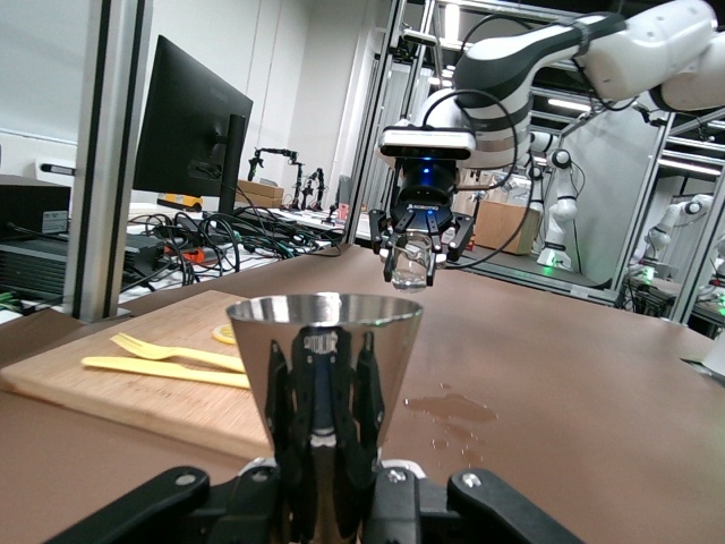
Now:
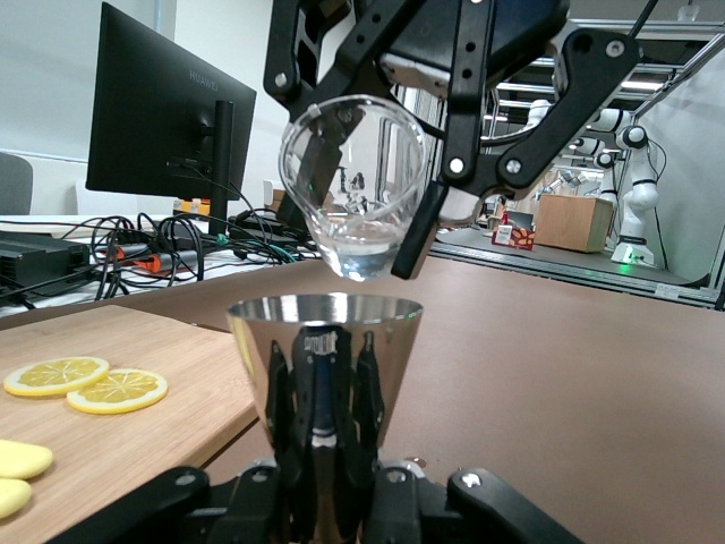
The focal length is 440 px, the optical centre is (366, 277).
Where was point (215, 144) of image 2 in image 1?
[227, 152]
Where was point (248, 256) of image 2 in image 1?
[256, 250]
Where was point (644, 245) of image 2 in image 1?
[563, 251]
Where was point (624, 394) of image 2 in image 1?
[551, 359]
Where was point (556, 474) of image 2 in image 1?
[518, 394]
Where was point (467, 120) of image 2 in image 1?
moved
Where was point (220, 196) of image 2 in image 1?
[229, 196]
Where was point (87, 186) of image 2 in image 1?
[134, 187]
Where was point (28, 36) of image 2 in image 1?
out of view
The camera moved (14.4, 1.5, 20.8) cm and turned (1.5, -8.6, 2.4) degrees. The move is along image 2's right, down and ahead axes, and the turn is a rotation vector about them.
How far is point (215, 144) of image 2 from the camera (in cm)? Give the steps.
In image 1: (227, 152)
Lens distortion: small
With the camera's turn undone = (227, 152) rotated by (-1.5, 8.6, -2.4) degrees = (293, 173)
Shift in x = 293 - 215 = 78 px
Pixels from centre = 293 - 366 = -73 px
Depth = (focal length * move right - pixels from centre * move ahead) / shift = (440 * 14.4 - (-73) * 20.8) / 78 = (6336 - (-1518.4)) / 78 = 7854.4 / 78 = 100.7 cm
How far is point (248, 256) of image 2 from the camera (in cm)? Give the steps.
In image 1: (256, 250)
Lens distortion: small
With the camera's turn undone = (256, 250) rotated by (-1.5, 8.6, -2.4) degrees = (323, 265)
Shift in x = 323 - 248 = 75 px
Pixels from centre = 323 - 366 = -43 px
Depth = (focal length * move right - pixels from centre * move ahead) / shift = (440 * 14.4 - (-43) * 20.8) / 75 = (6336 - (-894.4)) / 75 = 7230.4 / 75 = 96.4 cm
